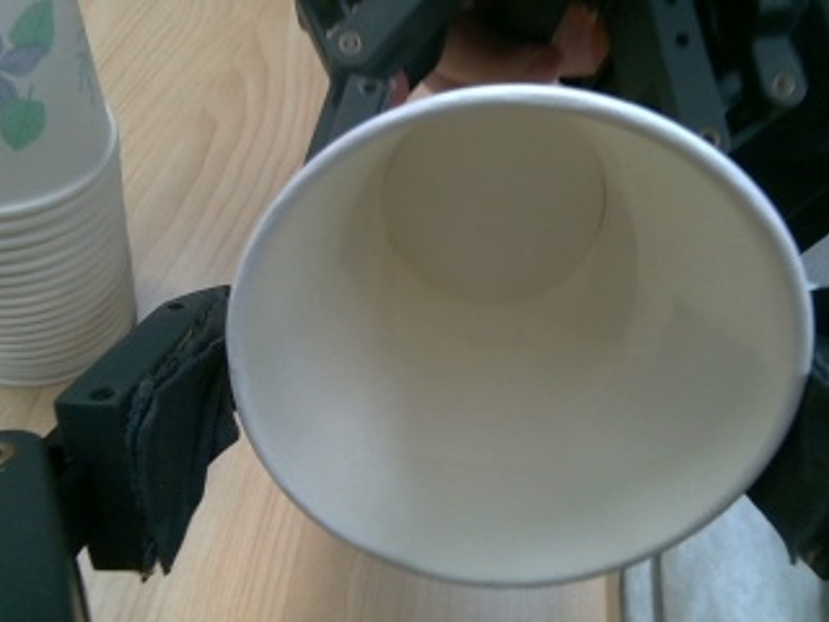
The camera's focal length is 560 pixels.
gripper aperture needed for the white paper cup at 519,320? I need it in cm. Just the number.
7.4
